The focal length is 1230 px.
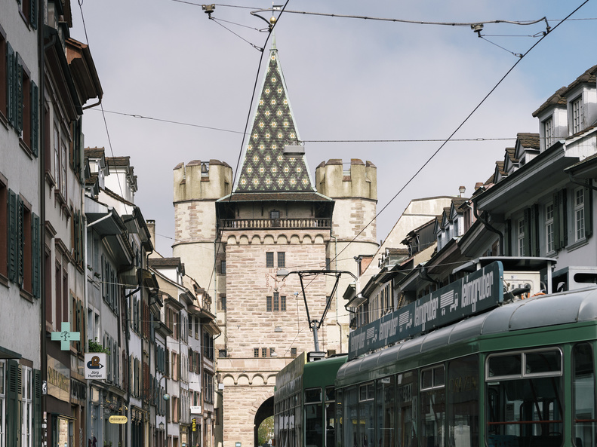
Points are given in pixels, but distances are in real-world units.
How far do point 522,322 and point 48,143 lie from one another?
1652 cm

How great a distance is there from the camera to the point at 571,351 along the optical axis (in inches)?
394

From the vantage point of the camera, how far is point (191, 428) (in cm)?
7772

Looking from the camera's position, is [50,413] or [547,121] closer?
[50,413]

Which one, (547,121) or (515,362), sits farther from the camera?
(547,121)

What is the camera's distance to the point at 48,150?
25.3 metres

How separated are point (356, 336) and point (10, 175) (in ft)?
21.4

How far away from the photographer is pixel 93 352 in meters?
32.8

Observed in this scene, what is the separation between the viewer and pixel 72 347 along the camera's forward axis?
98.2 feet

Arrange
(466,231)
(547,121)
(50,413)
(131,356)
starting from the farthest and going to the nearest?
(131,356) → (466,231) → (547,121) → (50,413)

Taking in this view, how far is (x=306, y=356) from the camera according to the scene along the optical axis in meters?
21.7

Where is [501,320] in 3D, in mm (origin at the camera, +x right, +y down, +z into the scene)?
(1793, 860, 10847)

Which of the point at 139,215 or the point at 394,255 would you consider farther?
the point at 394,255

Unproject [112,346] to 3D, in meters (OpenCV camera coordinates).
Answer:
(-6.44, 4.25, 42.16)

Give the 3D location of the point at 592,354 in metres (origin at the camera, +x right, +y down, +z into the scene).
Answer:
(2.35, 1.05, 9.84)

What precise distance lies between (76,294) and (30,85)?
977 cm

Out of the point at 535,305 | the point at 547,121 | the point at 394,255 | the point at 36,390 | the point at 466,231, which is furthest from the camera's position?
the point at 394,255

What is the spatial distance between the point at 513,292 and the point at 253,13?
807cm

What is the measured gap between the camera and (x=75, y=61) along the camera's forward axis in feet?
96.2

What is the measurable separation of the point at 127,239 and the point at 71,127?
13.6 meters

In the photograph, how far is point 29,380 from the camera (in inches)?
845

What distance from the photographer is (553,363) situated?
33.3ft

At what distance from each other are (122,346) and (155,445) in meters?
19.7
